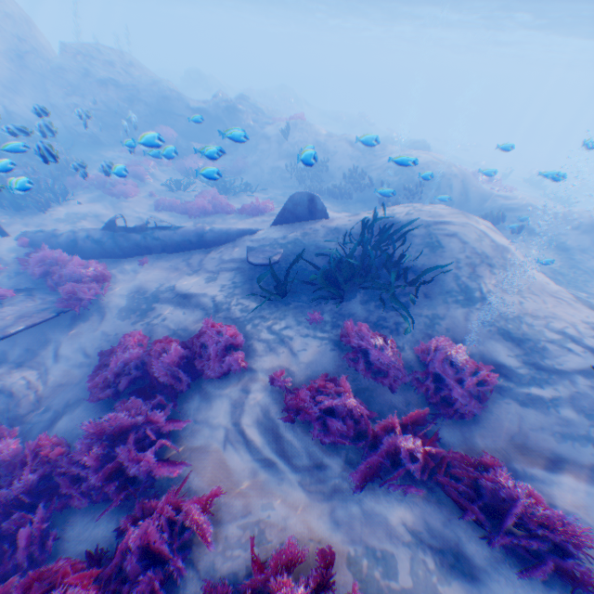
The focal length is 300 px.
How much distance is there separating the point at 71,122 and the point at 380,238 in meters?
19.8

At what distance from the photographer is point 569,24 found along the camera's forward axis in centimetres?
2792

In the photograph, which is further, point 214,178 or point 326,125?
point 326,125

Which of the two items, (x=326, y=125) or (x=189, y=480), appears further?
(x=326, y=125)

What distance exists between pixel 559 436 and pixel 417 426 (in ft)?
6.49

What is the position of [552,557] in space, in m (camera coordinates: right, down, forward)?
(2.76, 2.81, 3.20)

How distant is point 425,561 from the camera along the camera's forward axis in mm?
3340

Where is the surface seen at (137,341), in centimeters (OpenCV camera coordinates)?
(-346, 96, 645)

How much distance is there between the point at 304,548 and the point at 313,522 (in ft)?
1.42

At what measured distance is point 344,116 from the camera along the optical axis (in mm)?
38281

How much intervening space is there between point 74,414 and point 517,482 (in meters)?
7.17

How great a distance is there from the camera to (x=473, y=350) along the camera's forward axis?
554 centimetres

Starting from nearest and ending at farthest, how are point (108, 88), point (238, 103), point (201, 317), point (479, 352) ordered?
point (479, 352) → point (201, 317) → point (108, 88) → point (238, 103)

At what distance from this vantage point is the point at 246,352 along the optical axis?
571 cm

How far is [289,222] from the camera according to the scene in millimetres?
9609

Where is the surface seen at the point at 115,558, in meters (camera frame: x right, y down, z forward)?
(-2.12, 3.05, 3.47)

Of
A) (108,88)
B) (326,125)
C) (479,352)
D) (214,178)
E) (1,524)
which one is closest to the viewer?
(1,524)

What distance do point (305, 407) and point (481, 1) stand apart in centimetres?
3761

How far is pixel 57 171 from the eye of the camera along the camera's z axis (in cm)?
1453

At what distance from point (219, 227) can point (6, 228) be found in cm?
807

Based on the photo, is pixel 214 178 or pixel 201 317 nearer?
pixel 201 317

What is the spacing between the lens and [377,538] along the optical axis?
3.49 meters

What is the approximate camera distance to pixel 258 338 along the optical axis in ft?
19.5
